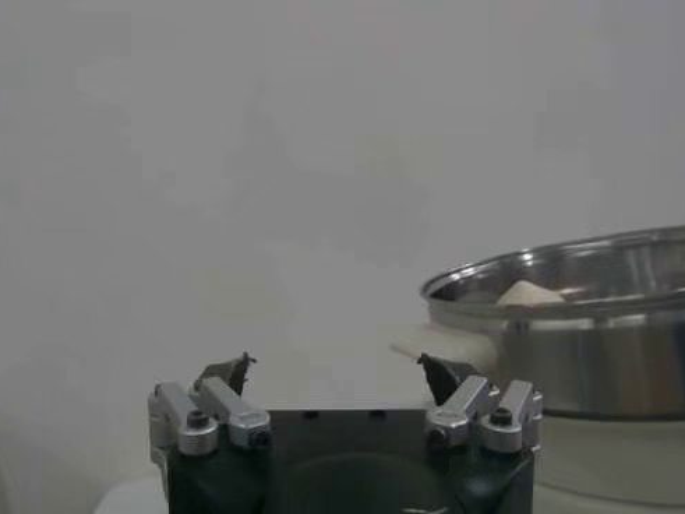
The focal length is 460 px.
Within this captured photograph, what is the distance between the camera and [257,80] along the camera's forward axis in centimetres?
64.9

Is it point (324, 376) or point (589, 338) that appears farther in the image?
point (324, 376)

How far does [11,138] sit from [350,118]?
0.481 m

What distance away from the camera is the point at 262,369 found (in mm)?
698

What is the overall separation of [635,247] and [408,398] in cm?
40.6

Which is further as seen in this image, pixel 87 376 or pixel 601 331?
pixel 87 376

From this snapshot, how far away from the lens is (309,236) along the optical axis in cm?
68.6

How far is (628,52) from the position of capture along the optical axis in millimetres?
728

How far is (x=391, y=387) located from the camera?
728 millimetres

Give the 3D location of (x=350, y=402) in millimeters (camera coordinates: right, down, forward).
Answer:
(12, 228, 721)

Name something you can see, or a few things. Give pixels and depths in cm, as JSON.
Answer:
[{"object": "steamer", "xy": [617, 342], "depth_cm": 27.1}]

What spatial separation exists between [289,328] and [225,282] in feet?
0.392

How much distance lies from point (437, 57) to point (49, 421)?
79.7cm

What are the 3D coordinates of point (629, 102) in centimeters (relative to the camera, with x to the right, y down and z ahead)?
(44.5, -23.9, 73.9)

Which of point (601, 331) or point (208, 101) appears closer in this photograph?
point (601, 331)

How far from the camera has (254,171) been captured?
663 millimetres

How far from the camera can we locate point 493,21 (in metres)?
0.690

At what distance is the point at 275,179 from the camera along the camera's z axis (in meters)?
0.669
